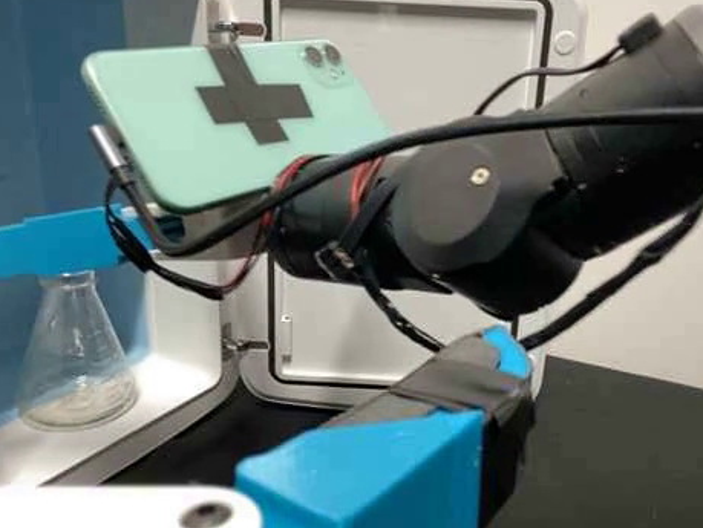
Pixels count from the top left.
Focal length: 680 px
Compute the depth of the flask in camera coordinates. Reply in plain English. Write "missing" for anything that's not in the picture.
Maybe 50.6 centimeters.
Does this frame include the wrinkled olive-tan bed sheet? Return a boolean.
False
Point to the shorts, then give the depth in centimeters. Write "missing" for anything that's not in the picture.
missing
